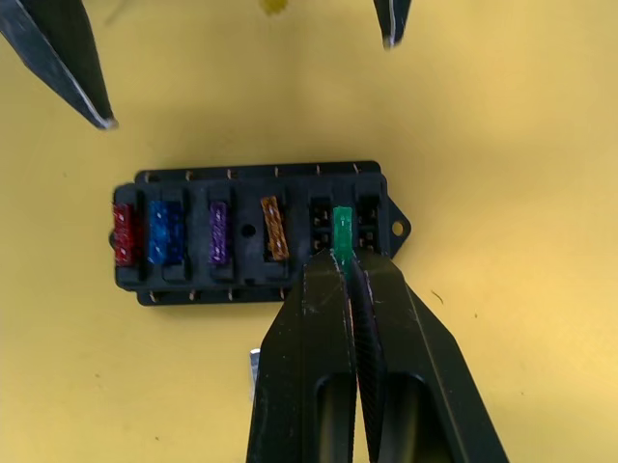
[request] Say which is nearer to the lens: the green fuse located at (340, 230) or the spot at (434, 226).
[reply] The green fuse located at (340, 230)
[request] What's the z-distance of the spot at (224, 231) from the camera? A rough figure will do.
[reply] 0.13 meters
[request] distance from camera to the spot at (71, 44)? A rough figure will do.
[reply] 0.09 meters
[request] If I'm looking through this camera, how far away is the spot at (16, 447)? A rough figure will do.
[reply] 0.14 meters
[request] Please report the distance between the lens and the spot at (308, 170). A rough figure will do.
[reply] 0.14 meters
[request] Which of the two, the spot at (292, 219) or the spot at (447, 360), is further from the camera?
[reply] The spot at (292, 219)
[request] Estimate the real-world distance between the green fuse located at (340, 230) and the spot at (16, 447). A rough figure will do.
[reply] 0.15 meters
